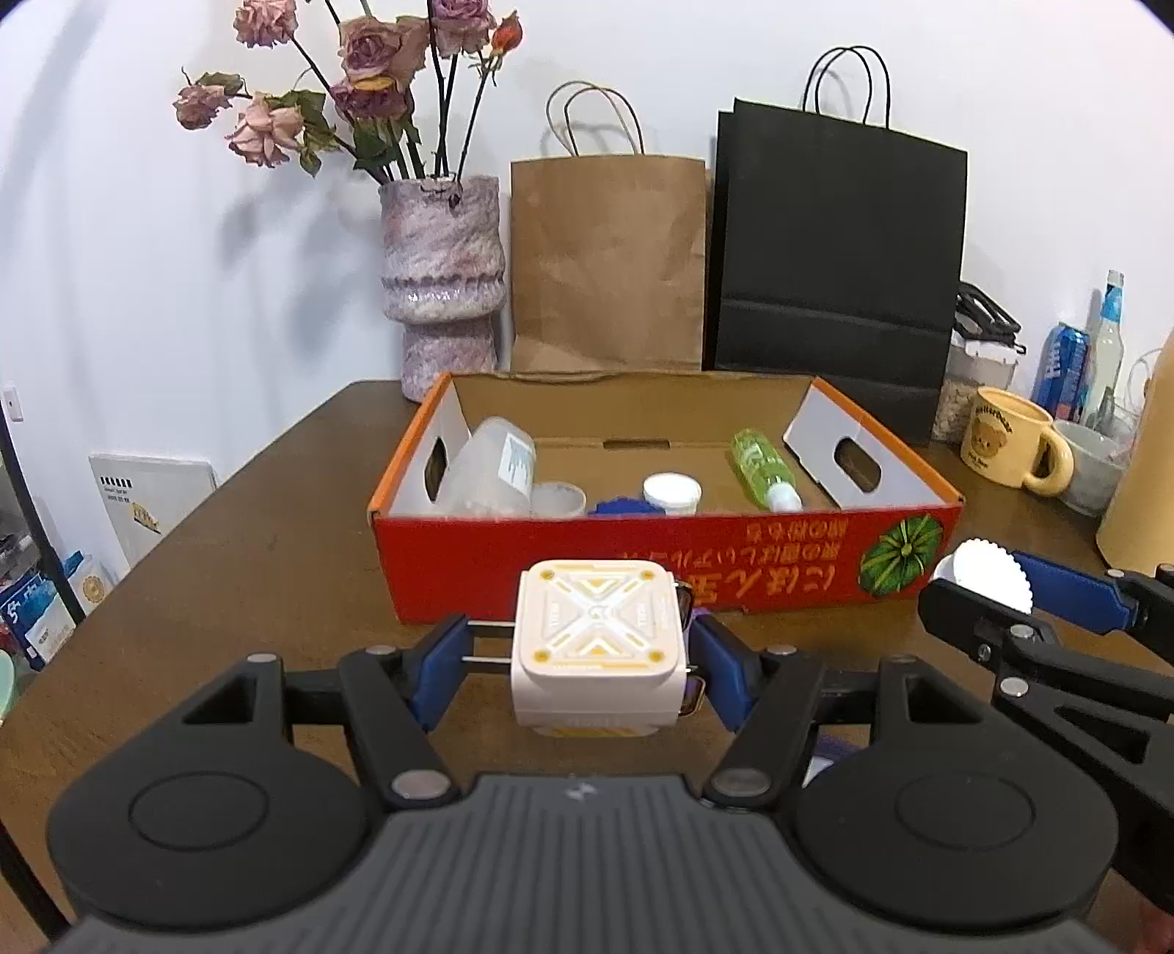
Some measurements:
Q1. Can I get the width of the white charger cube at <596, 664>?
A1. 41 mm

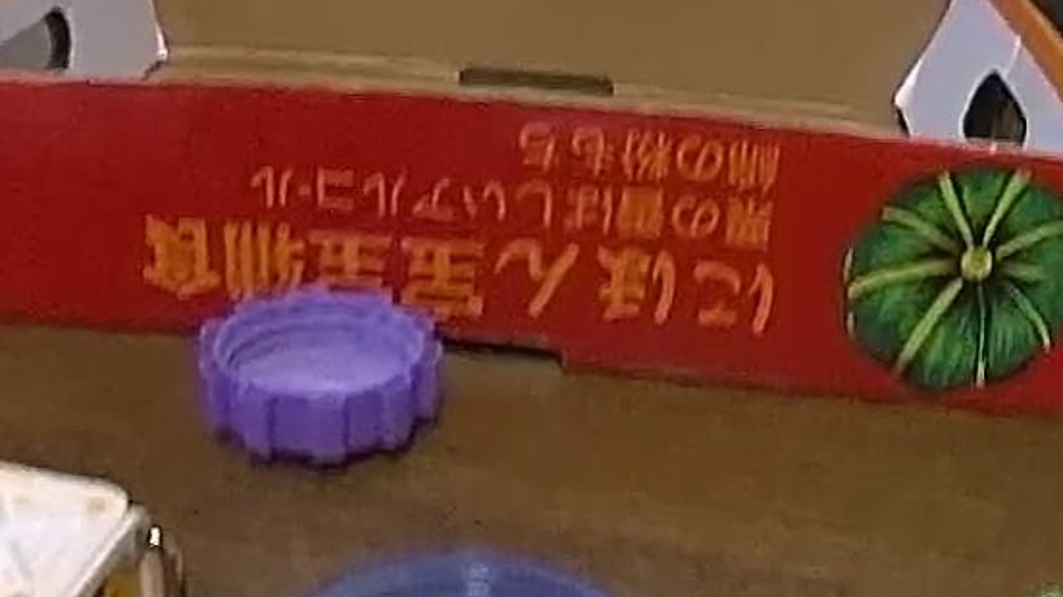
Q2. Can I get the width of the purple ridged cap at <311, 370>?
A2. 53 mm

